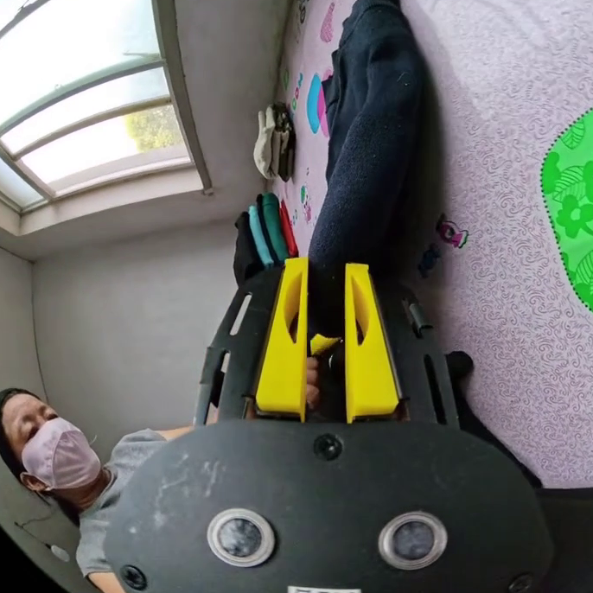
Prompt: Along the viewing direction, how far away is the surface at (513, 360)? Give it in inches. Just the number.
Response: 6.7

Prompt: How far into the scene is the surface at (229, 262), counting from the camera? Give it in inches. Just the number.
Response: 91.9

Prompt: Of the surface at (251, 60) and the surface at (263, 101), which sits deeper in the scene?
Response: surface at (263, 101)

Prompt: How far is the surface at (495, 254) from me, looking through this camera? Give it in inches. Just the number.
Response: 6.7

